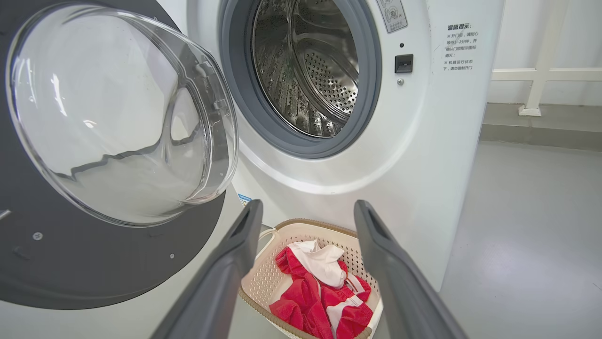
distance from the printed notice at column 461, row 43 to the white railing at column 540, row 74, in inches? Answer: Around 36.6 inches.
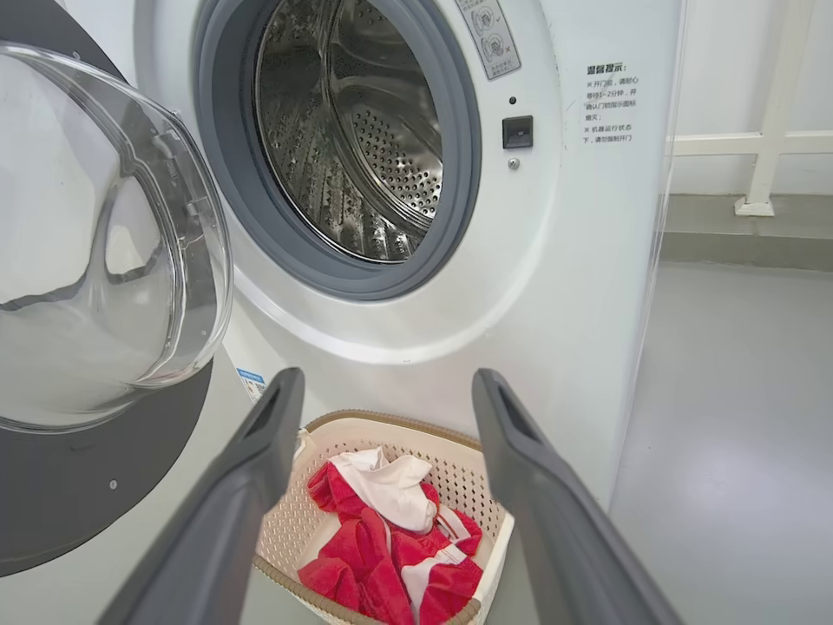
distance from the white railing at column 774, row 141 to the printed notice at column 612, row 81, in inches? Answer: Around 36.7 inches.
